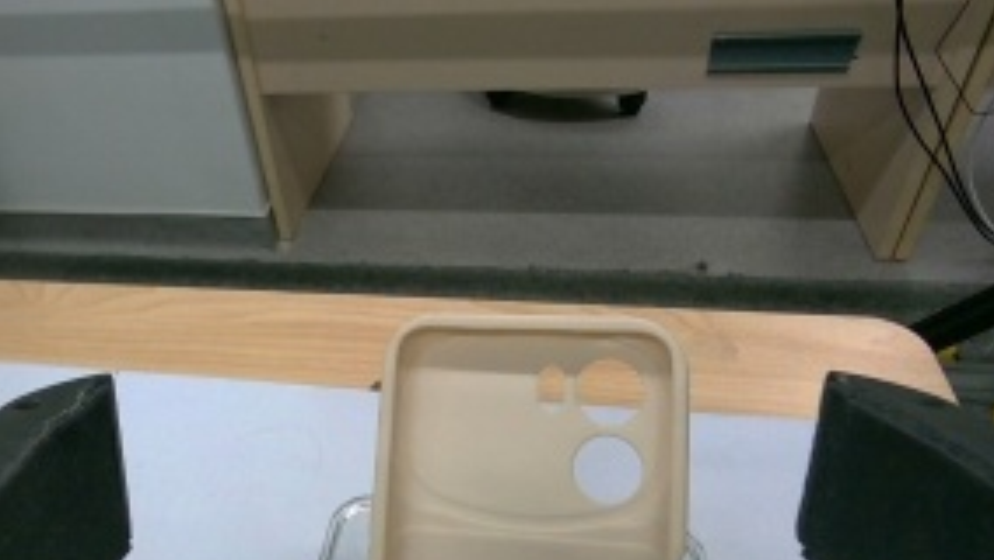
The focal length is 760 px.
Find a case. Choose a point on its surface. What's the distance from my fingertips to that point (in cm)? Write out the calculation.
Where the fingertips would meet: at (457, 400), depth: about 11.2 cm
Case: at (526, 551), depth: about 20.4 cm
Forward = object depth - fingertip depth = 20.4 - 11.2 = 9.2 cm
Right of the fingertips: about 2.6 cm
Down from the fingertips: about 4.6 cm
Straight-line distance = sqrt(forward^2 + right^2 + down^2) = sqrt(9.2^2 + 2.6^2 + 4.6^2) = 10.6 cm
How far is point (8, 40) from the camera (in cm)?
139.6
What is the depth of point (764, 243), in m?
1.46
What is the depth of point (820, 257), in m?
1.41
